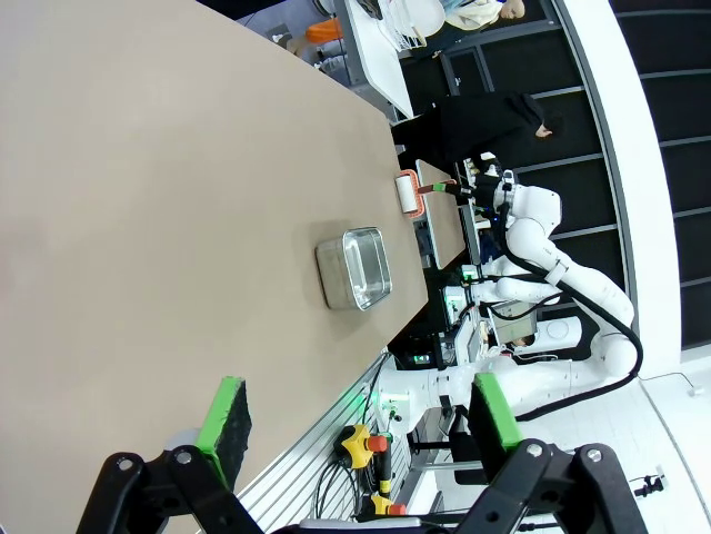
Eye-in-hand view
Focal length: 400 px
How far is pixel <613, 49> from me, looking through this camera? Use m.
3.478 meters.
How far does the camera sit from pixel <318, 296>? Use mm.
604 millimeters.
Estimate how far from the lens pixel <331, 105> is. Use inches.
31.1 inches.
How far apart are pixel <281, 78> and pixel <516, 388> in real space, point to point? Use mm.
870 millimeters.
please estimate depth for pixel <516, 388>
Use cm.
93.2 centimeters.
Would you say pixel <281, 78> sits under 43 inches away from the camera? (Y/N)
Y.
